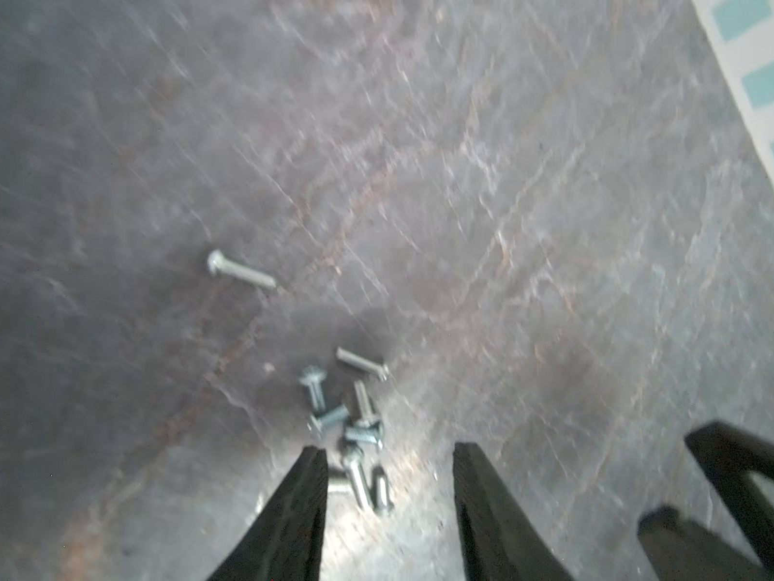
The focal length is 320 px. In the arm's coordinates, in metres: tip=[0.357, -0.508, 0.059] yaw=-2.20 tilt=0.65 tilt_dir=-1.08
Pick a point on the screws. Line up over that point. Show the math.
Screws: pixel (364, 436)
Where the gripper would land: (355, 424)
Error right in the picture ≈ 0.004 m
Error up in the picture ≈ -0.005 m
Picture right, in the arm's axes = (cos(yaw), sin(yaw)) = (cos(-2.20), sin(-2.20)) = (-0.589, -0.808)
Picture up, in the arm's axes = (-sin(yaw), cos(yaw)) = (0.808, -0.589)
Move = error right × picture right + error up × picture up = 0.004 × (-0.589, -0.808) + (-0.005) × (0.808, -0.589) = (-0.006, 0.000) m
Goal = tip + move = (0.357, -0.508) + (-0.006, 0.000) = (0.351, -0.508) m
Distance to move = √((-0.006)² + 0.000²) = 0.006 m
Lined up to begin with (within 0.02 m)? 0.006 < 0.02, so yes
